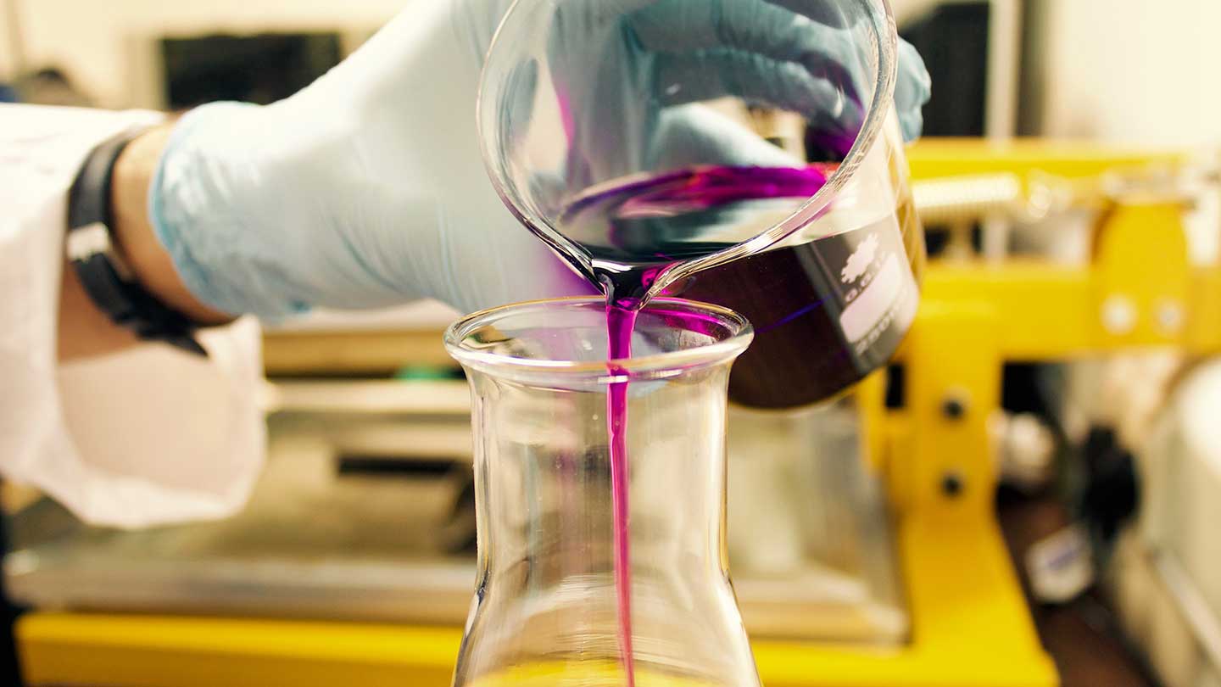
the beaker rim at (601, 367) real-world length ... 6.0cm
the black wristwatch at (110, 263) distance from the beaker rim at (601, 367) ... 22.7cm
which farther the black wristwatch at (110, 263) vs the beaker rim at (601, 367) ... the black wristwatch
